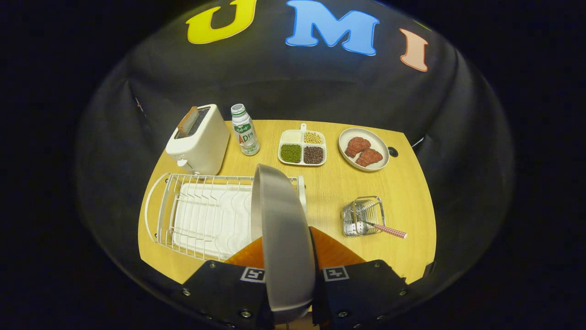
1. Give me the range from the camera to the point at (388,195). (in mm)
I'd say 420 mm.
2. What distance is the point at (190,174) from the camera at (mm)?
The depth is 360 mm.
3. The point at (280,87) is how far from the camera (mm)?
509 mm.
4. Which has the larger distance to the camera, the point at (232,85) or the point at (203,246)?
The point at (232,85), I'd say.
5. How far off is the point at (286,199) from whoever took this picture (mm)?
About 98 mm from the camera.
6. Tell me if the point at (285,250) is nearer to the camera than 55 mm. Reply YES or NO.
NO
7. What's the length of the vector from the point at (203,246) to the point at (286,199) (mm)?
About 374 mm apart.
